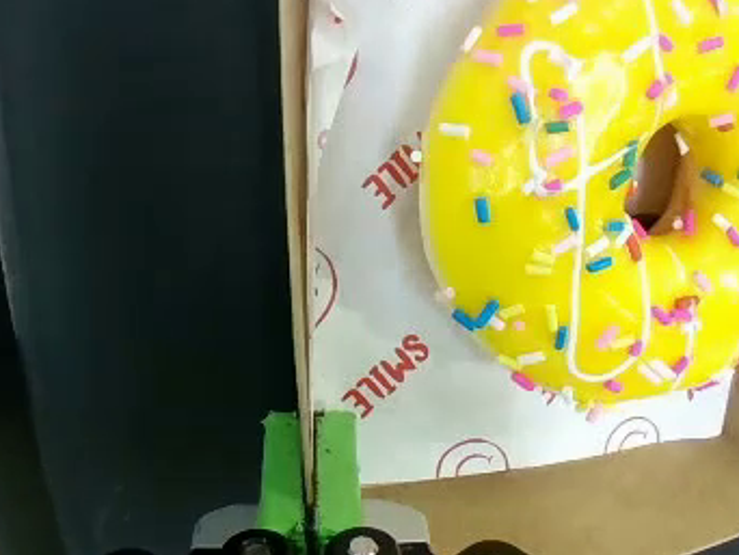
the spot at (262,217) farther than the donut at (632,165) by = 2.8cm
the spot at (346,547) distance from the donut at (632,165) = 8.0cm
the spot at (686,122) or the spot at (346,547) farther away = the spot at (686,122)
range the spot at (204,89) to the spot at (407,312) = 5.9cm
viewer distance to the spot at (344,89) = 13.7cm
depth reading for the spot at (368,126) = 14.0cm
